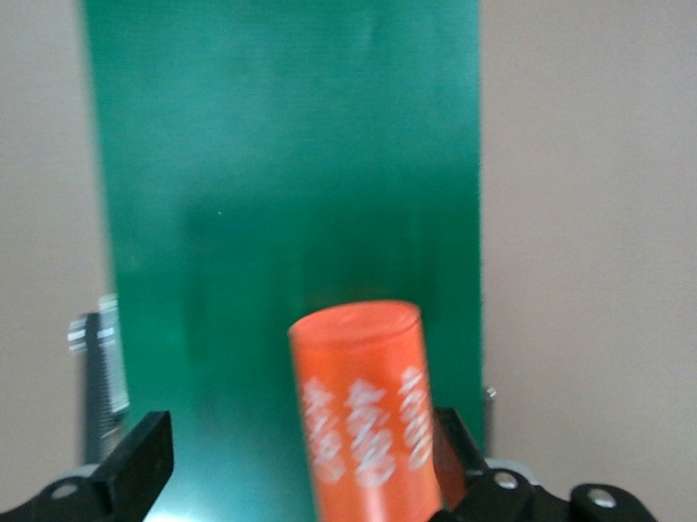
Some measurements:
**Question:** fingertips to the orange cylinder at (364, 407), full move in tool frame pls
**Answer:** right by 2.1 centimeters / up by 1.1 centimeters / back by 1.5 centimeters

